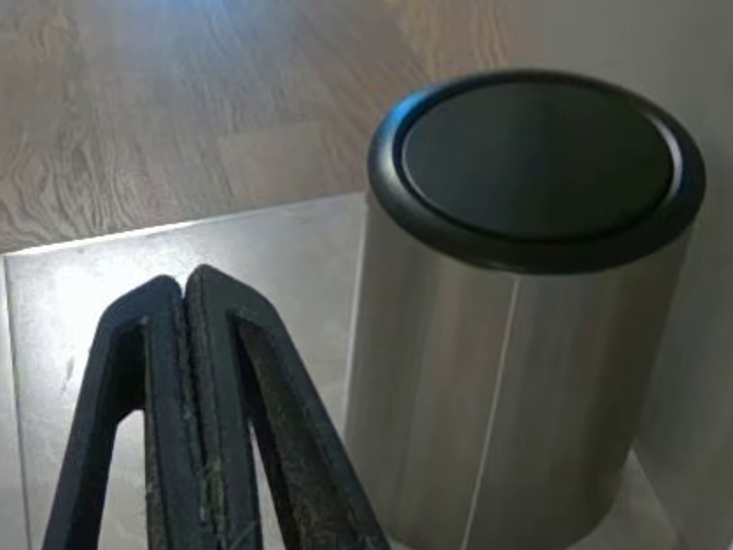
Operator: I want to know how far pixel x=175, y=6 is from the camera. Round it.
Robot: About 140 centimeters.
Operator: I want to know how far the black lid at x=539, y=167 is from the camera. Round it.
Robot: About 75 centimeters.
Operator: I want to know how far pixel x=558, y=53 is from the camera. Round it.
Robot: About 100 centimeters.
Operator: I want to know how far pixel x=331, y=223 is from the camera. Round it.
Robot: About 113 centimeters.
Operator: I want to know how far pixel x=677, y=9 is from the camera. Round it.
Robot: About 81 centimeters.
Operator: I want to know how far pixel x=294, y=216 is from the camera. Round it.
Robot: About 113 centimeters.
